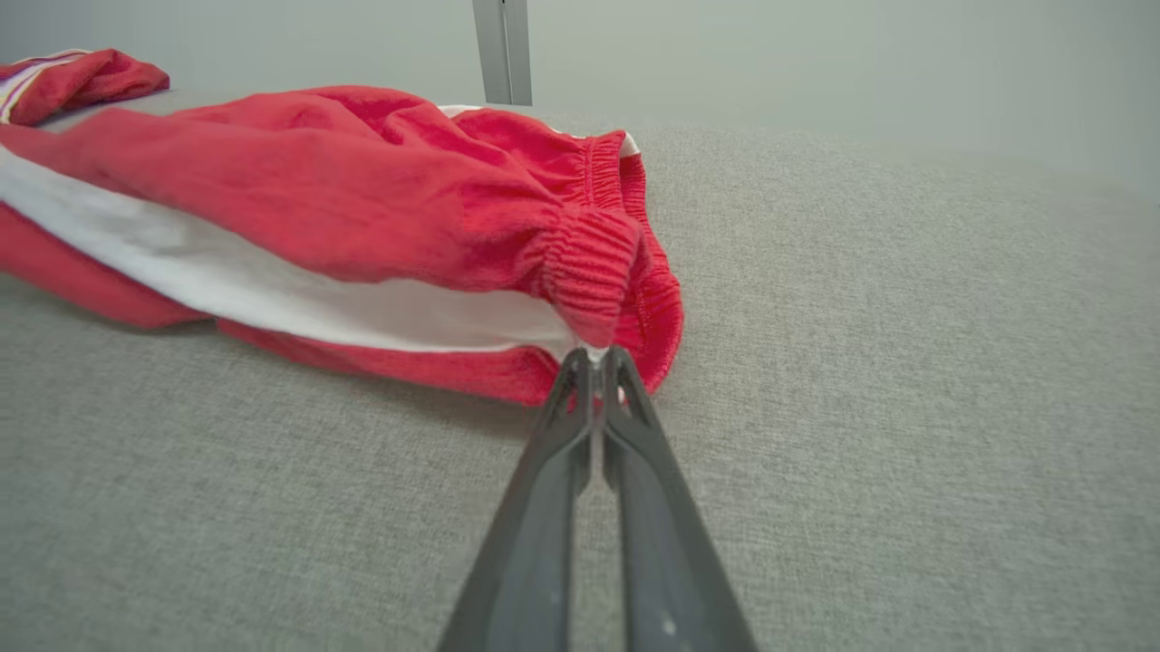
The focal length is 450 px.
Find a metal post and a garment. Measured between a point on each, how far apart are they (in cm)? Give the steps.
Metal post: at (501, 50), depth ≈ 61.4 cm
Garment: at (317, 200), depth ≈ 12.1 cm
Offset in the image plane ≈ 35.1 cm
Depth offset = 61.4 - 12.1 = 49.3 cm
Total distance = sqrt(offset in the image plane^2 + depth offset^2) = sqrt(35.1^2 + 49.3^2) = 60.5 cm
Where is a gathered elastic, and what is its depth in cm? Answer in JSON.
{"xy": [588, 263], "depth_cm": 10.3}
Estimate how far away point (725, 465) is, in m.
0.140
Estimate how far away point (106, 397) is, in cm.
15.1
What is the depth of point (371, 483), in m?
0.134
